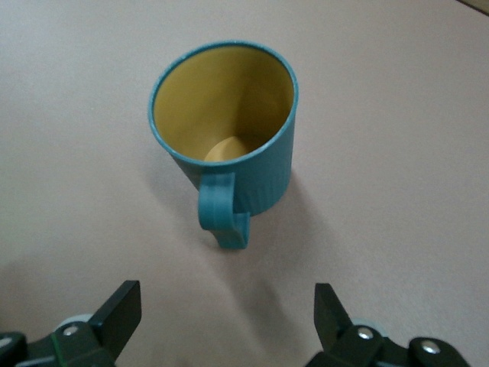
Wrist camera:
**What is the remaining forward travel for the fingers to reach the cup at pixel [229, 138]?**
The cup at pixel [229, 138]: 0.098 m.

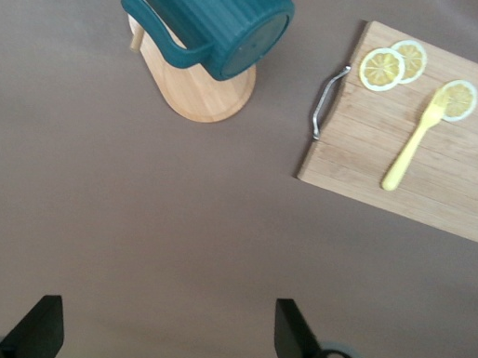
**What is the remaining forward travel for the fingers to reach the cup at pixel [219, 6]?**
The cup at pixel [219, 6]: 0.086 m.

